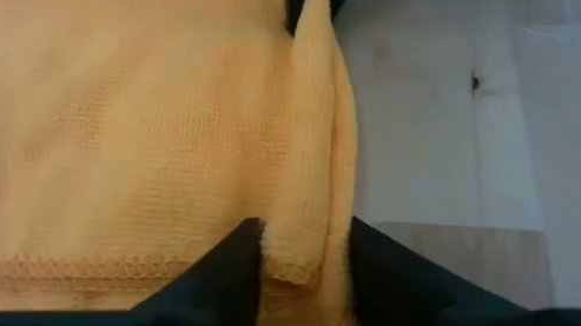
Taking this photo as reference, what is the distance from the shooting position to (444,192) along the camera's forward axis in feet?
0.356

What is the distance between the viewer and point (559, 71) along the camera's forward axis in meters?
0.121

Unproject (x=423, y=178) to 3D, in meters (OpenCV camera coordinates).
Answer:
(0.037, 0.004, 0.111)

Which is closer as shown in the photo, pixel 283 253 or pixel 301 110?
pixel 283 253

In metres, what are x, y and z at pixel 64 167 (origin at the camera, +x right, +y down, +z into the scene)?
(-0.067, 0.001, 0.108)

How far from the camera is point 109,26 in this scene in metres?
0.130

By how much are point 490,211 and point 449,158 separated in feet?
0.058

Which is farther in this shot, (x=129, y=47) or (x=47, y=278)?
(x=129, y=47)

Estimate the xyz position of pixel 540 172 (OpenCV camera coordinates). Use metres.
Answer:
(0.068, 0.003, 0.109)

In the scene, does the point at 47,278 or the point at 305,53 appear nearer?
the point at 47,278

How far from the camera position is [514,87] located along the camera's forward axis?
0.119 m

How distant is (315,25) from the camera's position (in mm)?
121

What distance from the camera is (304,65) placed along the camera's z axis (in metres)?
0.116

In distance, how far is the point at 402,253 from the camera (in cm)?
8.1

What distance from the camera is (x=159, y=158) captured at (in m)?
0.106

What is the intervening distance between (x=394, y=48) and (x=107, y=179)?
9.8 cm

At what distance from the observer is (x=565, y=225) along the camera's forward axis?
0.103 m

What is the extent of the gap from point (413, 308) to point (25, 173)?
110 millimetres

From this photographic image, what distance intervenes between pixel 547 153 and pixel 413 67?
4.5cm

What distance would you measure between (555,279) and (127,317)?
10.4cm

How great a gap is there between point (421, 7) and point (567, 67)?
0.048 meters
